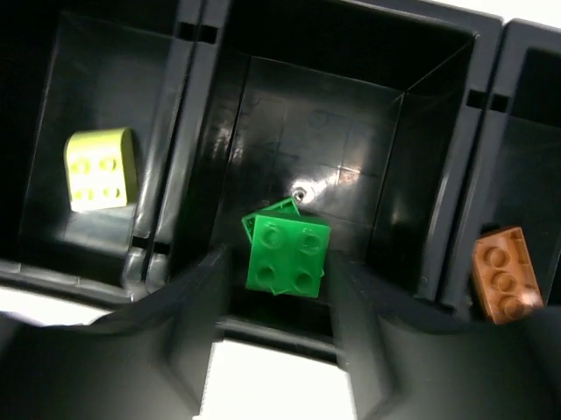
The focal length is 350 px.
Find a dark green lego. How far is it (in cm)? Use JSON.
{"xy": [289, 247], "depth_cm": 14.6}
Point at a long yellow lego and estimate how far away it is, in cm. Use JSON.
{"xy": [98, 157], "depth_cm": 19.6}
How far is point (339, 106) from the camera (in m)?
0.21
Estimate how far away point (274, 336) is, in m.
0.18
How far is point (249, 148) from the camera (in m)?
0.21
